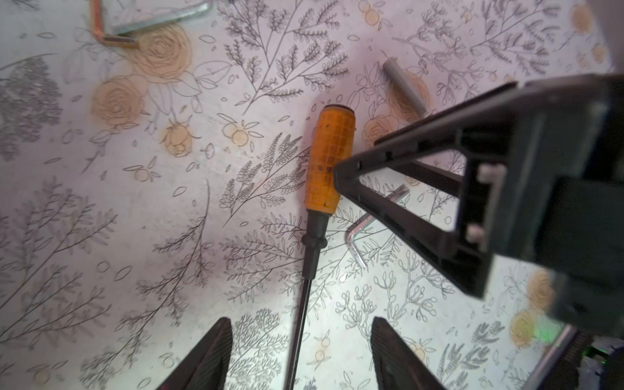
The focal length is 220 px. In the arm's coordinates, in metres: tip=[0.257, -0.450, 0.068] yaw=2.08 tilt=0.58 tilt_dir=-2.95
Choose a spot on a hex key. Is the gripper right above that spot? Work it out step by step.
Hex key: pixel (352, 236)
Where the gripper would land: (284, 290)
Offset right in the picture ≈ 0.048 m
Offset up in the picture ≈ 0.034 m
Picture right, in the arm's axes = (cos(yaw), sin(yaw)) = (cos(2.08), sin(2.08)) = (-0.487, 0.873)
Picture up, in the arm's axes = (-sin(yaw), cos(yaw)) = (-0.873, -0.487)
Move = offset right × picture right + offset up × picture up = 0.048 × (-0.487, 0.873) + 0.034 × (-0.873, -0.487) = (-0.053, 0.025) m
New position = tip + move = (0.257, -0.450) + (-0.053, 0.025) = (0.204, -0.425) m
Distance to move = √((-0.053)² + 0.025²) = 0.059 m
Lined up (within 0.02 m)? 0.059 ≥ 0.02, so no
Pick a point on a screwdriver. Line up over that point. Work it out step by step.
Screwdriver: pixel (329, 158)
Where the gripper would land: (284, 290)
Offset right in the picture ≈ 0.024 m
Offset up in the picture ≈ 0.080 m
Picture right, in the arm's axes = (cos(yaw), sin(yaw)) = (cos(2.08), sin(2.08)) = (-0.487, 0.873)
Picture up, in the arm's axes = (-sin(yaw), cos(yaw)) = (-0.873, -0.487)
Move = offset right × picture right + offset up × picture up = 0.024 × (-0.487, 0.873) + 0.080 × (-0.873, -0.487) = (-0.082, -0.018) m
New position = tip + move = (0.257, -0.450) + (-0.082, -0.018) = (0.175, -0.468) m
Distance to move = √((-0.082)² + (-0.018)²) = 0.084 m
Lined up to begin with (within 0.02 m)? 0.084 ≥ 0.02, so no
